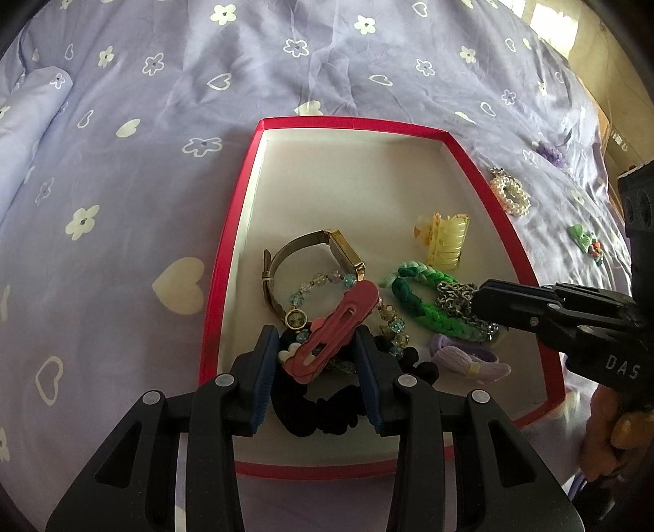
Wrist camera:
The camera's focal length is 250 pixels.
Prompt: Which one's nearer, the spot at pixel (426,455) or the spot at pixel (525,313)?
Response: the spot at pixel (426,455)

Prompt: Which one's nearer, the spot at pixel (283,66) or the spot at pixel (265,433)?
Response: the spot at pixel (265,433)

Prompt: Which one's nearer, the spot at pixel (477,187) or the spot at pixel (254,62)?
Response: the spot at pixel (477,187)

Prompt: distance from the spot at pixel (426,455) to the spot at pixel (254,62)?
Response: ~432 millimetres

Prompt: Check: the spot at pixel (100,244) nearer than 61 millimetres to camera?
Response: no

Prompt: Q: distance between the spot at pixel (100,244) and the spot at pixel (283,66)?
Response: ~338 millimetres

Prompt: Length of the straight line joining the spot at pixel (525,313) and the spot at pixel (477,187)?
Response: ~148 millimetres

